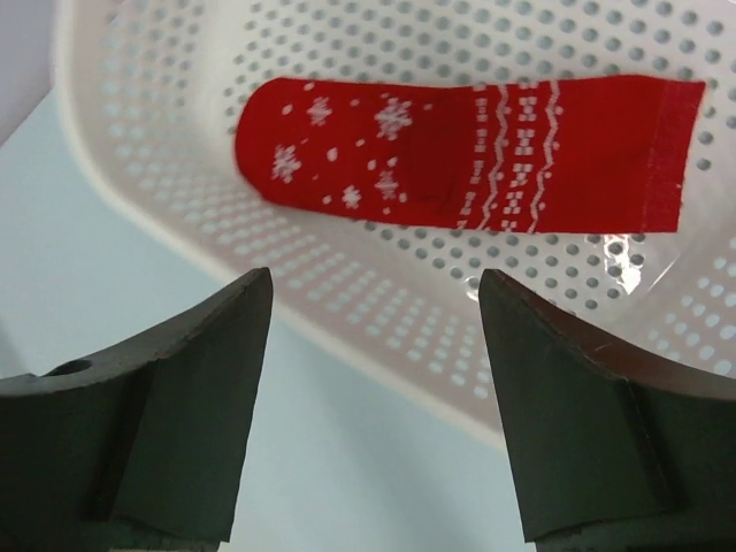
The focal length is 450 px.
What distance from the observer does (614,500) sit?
7.0 centimetres

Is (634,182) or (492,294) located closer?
(492,294)

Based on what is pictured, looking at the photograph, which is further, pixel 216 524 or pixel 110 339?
pixel 110 339

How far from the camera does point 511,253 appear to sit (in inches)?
9.34

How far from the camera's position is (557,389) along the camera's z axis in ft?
0.28

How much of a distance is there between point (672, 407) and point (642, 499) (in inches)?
0.69

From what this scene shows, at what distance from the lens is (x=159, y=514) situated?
0.08 meters

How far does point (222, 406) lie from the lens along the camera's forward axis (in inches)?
4.00

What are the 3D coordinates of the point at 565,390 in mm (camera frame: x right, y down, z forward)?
(34, 19, 83)

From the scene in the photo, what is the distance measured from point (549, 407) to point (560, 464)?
0.035 feet

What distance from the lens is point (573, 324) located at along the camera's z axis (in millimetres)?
94

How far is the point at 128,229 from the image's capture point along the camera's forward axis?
11.32 inches

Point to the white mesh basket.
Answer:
(345, 300)

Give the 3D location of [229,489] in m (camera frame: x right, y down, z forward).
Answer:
(-0.037, 0.049, 0.111)

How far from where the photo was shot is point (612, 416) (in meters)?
0.07

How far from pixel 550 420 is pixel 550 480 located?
13 mm

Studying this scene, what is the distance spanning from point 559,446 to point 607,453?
1.7 centimetres
